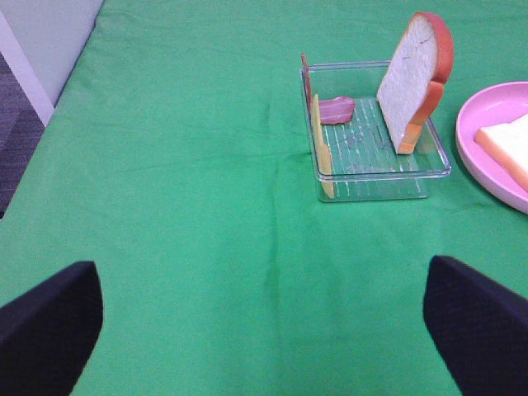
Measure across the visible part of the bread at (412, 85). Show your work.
Real size ≈ 13.4 cm
Edges: (390, 136), (442, 20)
Apparent size = sqrt((442 - 390)^2 + (136 - 20)^2) = 127 px
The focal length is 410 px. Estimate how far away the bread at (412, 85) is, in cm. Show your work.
Depth = focal length * real size / apparent size = 410 * 13.4 / 127 = 43.3 cm
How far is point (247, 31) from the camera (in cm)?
66.2
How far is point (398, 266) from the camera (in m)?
0.389
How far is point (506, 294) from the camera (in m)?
0.094
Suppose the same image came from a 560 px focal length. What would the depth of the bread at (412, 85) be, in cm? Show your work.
Depth = focal length * real size / apparent size = 560 * 13.4 / 127 = 59.1 cm
